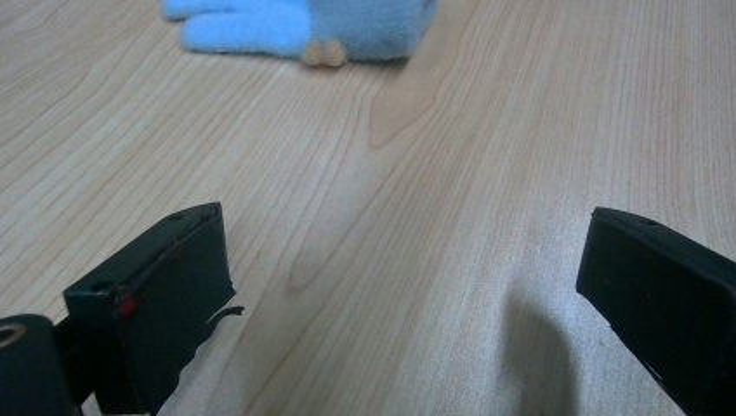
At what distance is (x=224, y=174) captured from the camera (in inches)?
5.09

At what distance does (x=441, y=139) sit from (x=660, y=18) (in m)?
0.13

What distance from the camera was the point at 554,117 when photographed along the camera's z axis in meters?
0.14

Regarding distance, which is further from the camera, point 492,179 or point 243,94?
point 243,94

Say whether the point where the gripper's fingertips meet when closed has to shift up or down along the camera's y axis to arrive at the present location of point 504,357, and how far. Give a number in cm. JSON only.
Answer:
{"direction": "down", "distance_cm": 3.2}

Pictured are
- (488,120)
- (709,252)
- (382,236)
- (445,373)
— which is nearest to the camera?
(709,252)

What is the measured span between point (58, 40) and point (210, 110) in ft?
0.31

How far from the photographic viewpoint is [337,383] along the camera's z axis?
0.307 ft

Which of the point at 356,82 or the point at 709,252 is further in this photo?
the point at 356,82

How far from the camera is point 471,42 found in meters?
0.17

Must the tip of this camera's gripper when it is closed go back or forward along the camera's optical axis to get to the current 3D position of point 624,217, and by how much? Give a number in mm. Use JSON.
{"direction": "back", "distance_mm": 34}

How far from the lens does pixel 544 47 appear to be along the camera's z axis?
0.16 metres

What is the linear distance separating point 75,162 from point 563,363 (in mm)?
169

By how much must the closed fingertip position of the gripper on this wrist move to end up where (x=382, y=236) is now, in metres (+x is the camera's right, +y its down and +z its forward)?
(-0.006, 0.002, 0.003)

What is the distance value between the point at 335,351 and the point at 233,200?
0.195 ft

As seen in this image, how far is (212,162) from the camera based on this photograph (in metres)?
0.13

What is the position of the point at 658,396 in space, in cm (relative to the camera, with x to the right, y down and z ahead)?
(7.1, 4.6, 9.1)

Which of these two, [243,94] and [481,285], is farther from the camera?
[243,94]

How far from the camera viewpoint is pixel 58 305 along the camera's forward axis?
4.16 inches

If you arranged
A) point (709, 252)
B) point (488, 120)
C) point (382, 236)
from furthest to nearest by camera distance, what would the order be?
point (488, 120)
point (382, 236)
point (709, 252)

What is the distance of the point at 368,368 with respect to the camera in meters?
0.10

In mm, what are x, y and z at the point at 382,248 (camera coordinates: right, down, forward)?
(5, 12, 113)

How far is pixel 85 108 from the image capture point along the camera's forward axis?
0.485ft

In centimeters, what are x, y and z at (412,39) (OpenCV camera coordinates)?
(1.8, -6.6, 14.6)

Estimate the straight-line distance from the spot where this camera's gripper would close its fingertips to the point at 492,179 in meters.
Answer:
0.04

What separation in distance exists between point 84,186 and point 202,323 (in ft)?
0.28

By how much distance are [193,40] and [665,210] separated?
0.19m
